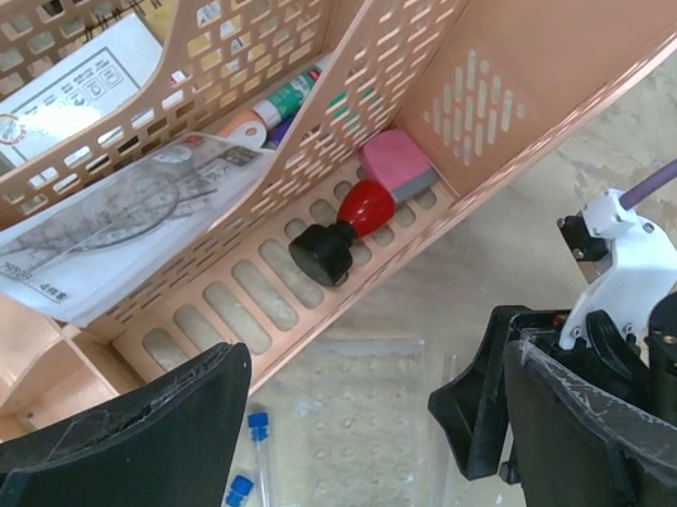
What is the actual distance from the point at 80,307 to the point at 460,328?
260mm

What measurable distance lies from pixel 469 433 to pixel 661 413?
13.9cm

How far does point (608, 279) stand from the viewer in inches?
9.37

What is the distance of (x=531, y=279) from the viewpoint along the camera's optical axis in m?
0.427

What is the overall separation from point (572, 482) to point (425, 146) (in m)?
0.340

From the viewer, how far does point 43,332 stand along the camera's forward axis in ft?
1.113

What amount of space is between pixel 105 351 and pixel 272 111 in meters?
0.190

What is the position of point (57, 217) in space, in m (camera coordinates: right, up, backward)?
(-0.142, 0.018, -0.295)

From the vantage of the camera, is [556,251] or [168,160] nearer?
[168,160]

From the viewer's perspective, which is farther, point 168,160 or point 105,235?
point 168,160

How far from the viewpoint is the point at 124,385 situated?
11.96 inches

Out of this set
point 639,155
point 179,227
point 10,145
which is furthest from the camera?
point 639,155

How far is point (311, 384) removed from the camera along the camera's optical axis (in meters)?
0.376

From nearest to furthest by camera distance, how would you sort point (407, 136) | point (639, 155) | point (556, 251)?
point (407, 136)
point (556, 251)
point (639, 155)

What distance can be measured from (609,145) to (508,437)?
311 mm

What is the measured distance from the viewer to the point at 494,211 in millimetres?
434

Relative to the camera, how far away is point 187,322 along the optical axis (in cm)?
37.0

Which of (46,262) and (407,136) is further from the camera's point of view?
(407,136)

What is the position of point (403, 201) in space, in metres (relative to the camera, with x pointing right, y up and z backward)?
(0.049, 0.038, -0.396)

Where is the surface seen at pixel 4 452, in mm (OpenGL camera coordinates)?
(-46, -28, -80)

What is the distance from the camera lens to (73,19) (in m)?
0.352

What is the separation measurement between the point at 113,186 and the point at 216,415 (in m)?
0.233

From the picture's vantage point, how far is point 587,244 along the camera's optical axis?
25.4 centimetres
